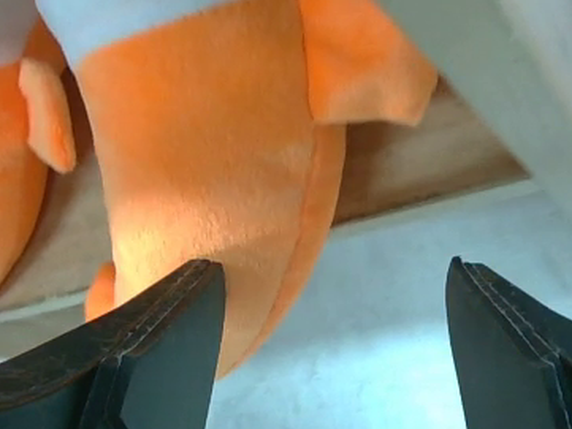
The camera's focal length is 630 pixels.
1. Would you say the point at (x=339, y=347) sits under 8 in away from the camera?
No
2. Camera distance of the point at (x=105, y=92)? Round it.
Roughly 16 cm from the viewpoint.
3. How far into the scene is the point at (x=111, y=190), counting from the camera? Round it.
Close to 17 cm.
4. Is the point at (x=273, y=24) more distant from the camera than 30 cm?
No
